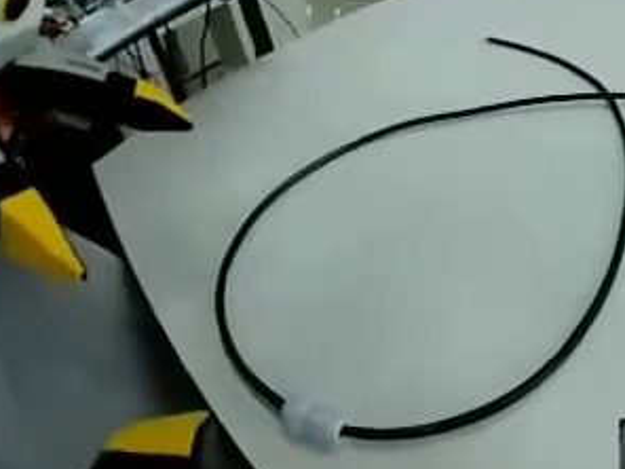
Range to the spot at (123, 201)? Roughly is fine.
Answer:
468 mm
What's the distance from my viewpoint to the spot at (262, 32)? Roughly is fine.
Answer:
751 mm
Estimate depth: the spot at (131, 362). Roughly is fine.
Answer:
284 mm
